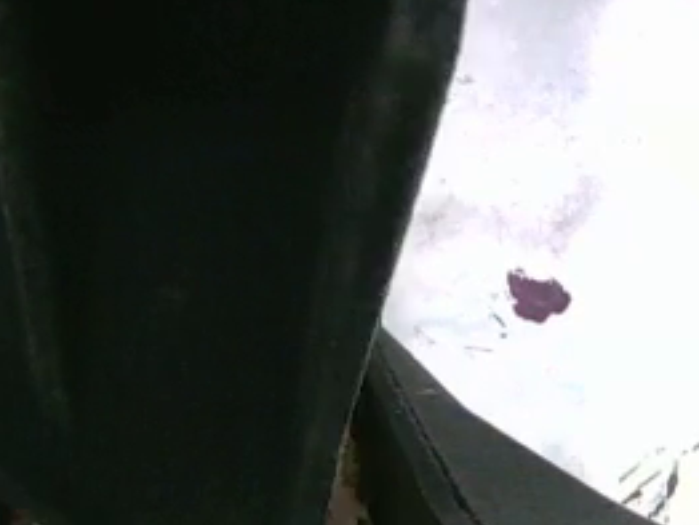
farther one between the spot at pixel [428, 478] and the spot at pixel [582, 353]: spot at pixel [582, 353]
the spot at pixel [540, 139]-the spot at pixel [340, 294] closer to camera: spot at pixel [340, 294]
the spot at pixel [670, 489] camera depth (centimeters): 16.0
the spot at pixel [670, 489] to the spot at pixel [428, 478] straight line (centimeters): 8.1
